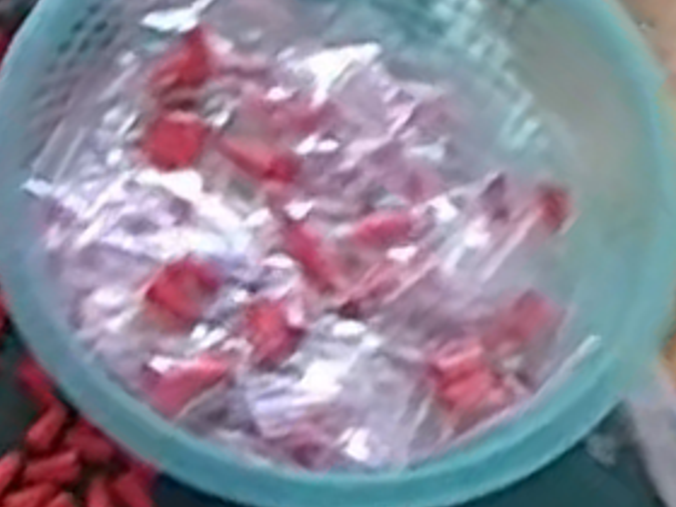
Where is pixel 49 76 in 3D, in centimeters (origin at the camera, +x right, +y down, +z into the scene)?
(-12.2, -7.5, 72.4)

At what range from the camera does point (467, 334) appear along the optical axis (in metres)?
0.721

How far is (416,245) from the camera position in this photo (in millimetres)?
729

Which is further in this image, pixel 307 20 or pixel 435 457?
pixel 307 20

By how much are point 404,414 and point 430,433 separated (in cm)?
1.3

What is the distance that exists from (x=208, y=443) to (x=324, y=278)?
84 millimetres

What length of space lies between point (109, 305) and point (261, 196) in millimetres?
77

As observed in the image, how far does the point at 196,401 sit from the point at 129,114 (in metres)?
0.138

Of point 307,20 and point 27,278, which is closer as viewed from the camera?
point 27,278

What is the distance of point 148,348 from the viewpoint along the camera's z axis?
0.684 meters

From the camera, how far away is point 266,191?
70.7cm

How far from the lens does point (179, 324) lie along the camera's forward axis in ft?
2.253

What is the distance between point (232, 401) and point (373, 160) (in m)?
0.129

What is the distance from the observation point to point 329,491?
66.9 cm

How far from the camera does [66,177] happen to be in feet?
2.373

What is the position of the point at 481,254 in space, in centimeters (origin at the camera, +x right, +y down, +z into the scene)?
(5.9, 0.0, 73.6)

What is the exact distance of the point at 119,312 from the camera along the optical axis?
26.96 inches

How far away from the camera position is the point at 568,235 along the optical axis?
2.481 ft

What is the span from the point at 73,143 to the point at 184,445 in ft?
0.468

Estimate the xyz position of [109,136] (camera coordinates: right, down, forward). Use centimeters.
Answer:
(-9.7, -5.0, 73.1)
